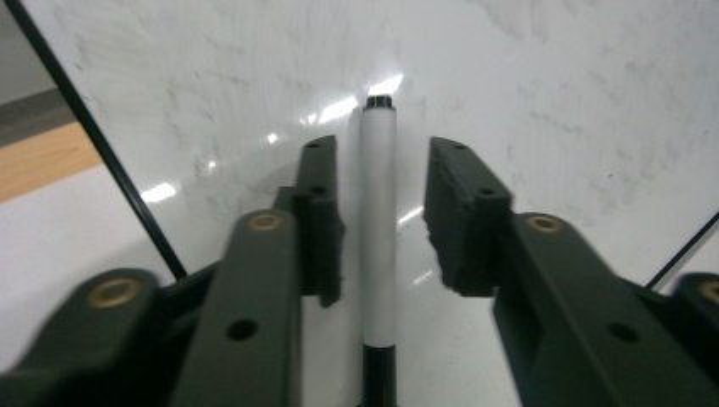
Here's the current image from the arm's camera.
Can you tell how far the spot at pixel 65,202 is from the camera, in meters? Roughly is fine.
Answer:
Its depth is about 0.24 meters.
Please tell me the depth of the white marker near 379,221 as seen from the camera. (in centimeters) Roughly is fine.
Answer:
I'd say 11 centimeters.
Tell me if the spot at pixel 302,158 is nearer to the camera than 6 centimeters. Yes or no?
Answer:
no
